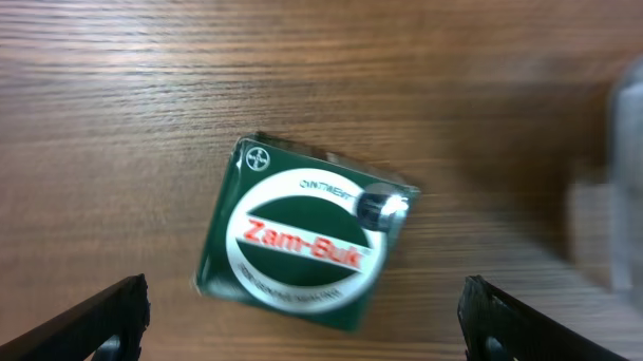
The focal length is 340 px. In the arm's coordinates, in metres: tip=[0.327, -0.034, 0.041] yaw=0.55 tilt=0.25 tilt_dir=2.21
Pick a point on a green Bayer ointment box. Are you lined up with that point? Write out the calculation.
Green Bayer ointment box: at (313, 208)
Where the gripper would land: (305, 251)
Offset right in the image ≈ 0.003 m
Offset up in the image ≈ 0.016 m
Image right, in the arm's axes = (cos(yaw), sin(yaw)) = (cos(0.55), sin(0.55)) = (0.853, 0.523)
Image up, in the arm's axes = (-sin(yaw), cos(yaw)) = (-0.523, 0.853)
Move = offset right × image right + offset up × image up = 0.003 × (0.853, 0.523) + 0.016 × (-0.523, 0.853) = (-0.006, 0.015) m
Goal = tip + move = (0.327, -0.034) + (-0.006, 0.015) = (0.321, -0.019) m
Length of the move = √((-0.006)² + 0.015²) = 0.016 m
Lined up (within 0.02 m)? 0.016 < 0.02, so yes
